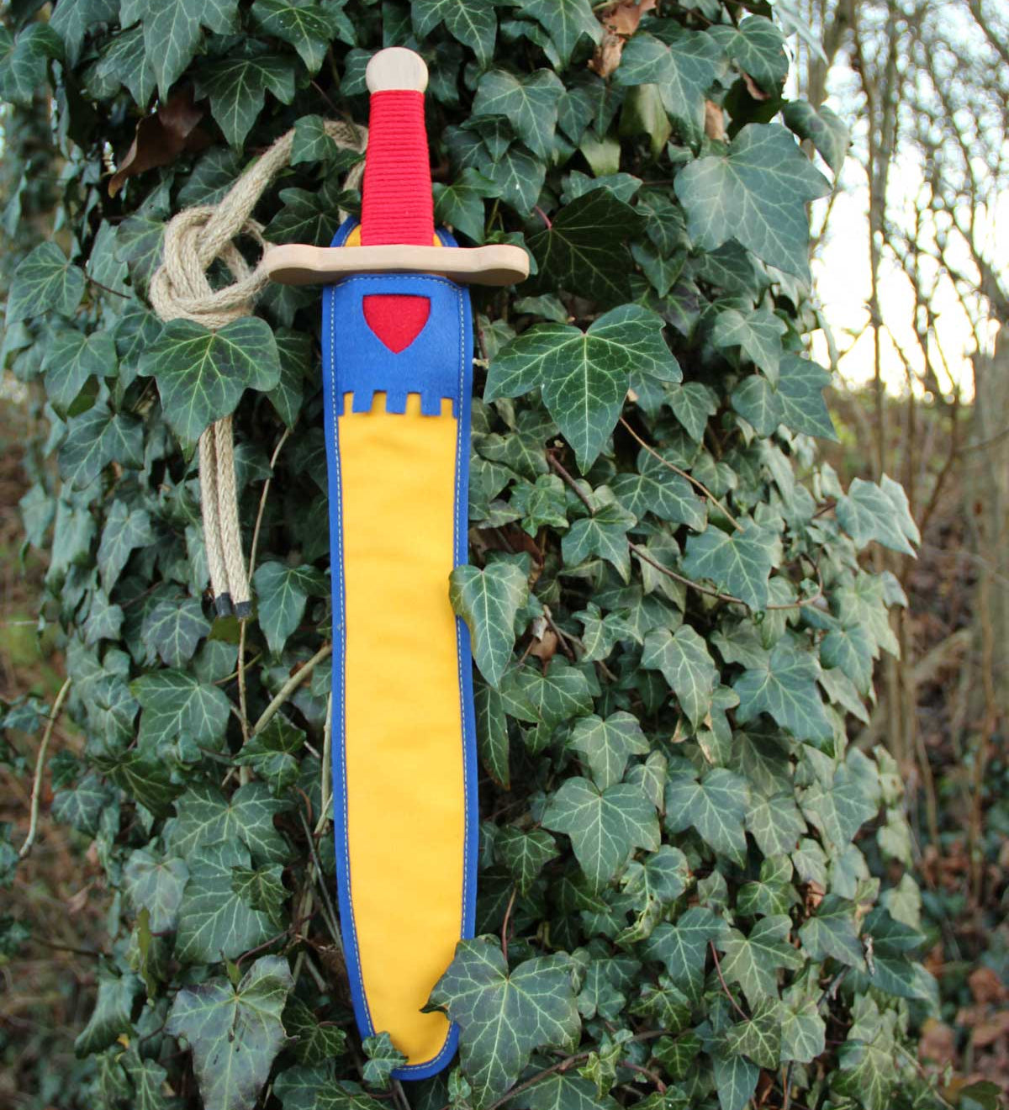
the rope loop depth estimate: 0.78 meters
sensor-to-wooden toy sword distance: 0.75 meters
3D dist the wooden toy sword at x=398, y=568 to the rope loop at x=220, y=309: 0.17 meters
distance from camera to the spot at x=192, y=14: 0.75 meters
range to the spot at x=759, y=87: 0.83 meters
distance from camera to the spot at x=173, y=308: 0.78 meters
